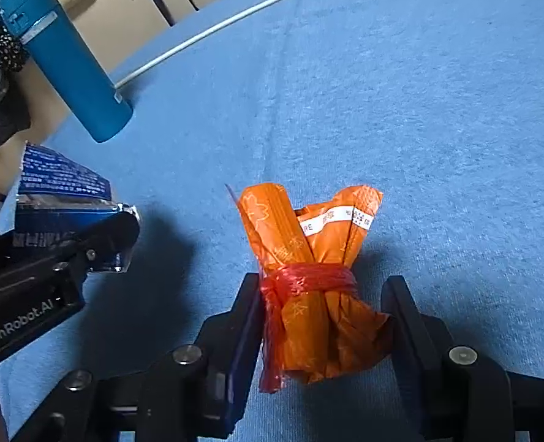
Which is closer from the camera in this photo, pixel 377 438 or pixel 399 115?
pixel 377 438

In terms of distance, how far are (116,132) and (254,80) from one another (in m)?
0.192

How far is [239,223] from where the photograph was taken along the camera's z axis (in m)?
0.265

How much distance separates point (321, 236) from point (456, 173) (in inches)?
5.54

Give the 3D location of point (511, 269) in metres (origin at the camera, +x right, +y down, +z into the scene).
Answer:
(0.124, 0.029, 0.168)

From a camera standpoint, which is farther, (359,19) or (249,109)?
(359,19)

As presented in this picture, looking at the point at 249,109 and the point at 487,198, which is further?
the point at 249,109

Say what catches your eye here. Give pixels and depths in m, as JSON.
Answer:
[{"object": "tabletop", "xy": [497, 120], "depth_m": 0.223}]

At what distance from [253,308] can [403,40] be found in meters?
0.327

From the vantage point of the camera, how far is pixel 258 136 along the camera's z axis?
31.5 centimetres

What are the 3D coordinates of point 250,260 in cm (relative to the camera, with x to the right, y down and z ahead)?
(-1.4, 2.5, 24.2)

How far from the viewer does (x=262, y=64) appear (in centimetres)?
39.1

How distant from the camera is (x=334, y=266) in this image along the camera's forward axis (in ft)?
0.373

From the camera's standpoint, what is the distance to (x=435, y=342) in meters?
0.082

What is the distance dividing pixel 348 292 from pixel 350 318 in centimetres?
1.0

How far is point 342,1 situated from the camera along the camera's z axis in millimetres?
427

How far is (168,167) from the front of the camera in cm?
34.3

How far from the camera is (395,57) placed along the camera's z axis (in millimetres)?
310
